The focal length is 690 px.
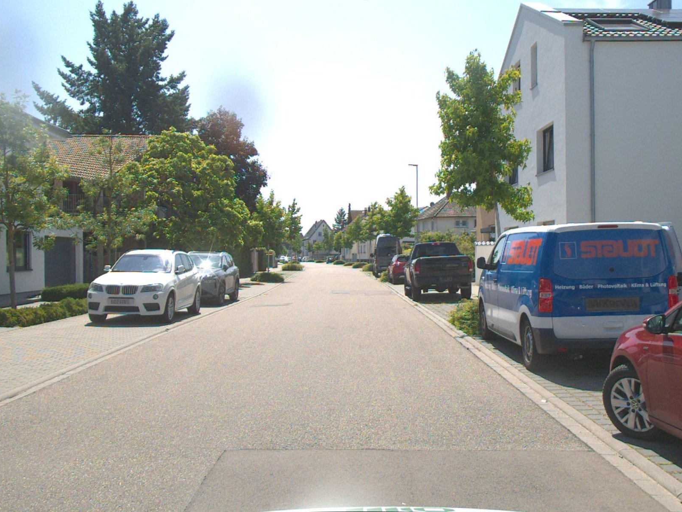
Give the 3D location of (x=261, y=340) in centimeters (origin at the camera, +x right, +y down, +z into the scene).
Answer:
(-144, 146, 1259)

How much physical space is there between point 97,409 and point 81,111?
56.7 metres

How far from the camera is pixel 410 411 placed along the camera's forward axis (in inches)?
273

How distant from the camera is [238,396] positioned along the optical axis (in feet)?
24.9

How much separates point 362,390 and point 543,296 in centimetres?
265

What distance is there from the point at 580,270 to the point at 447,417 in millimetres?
3100

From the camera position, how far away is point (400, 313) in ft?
59.7

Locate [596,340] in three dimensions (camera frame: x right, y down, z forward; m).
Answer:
(3.16, 1.00, 8.45)

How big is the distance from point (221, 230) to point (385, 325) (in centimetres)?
2369

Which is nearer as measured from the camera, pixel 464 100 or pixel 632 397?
pixel 632 397

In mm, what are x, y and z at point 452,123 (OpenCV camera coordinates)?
(2331, -2634, 14351)

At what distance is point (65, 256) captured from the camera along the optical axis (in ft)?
106

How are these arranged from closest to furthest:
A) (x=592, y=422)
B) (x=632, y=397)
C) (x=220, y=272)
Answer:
(x=632, y=397) < (x=592, y=422) < (x=220, y=272)

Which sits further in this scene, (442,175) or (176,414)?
(442,175)

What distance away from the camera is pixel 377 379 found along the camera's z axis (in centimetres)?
855

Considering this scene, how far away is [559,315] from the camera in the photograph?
854 centimetres

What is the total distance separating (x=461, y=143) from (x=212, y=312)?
9275 mm

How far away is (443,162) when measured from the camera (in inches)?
559

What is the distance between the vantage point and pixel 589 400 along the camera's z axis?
7.23m

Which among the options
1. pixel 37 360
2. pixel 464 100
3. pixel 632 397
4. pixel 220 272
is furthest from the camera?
pixel 220 272

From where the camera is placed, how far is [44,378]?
917 centimetres

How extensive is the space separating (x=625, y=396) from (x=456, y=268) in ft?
56.0
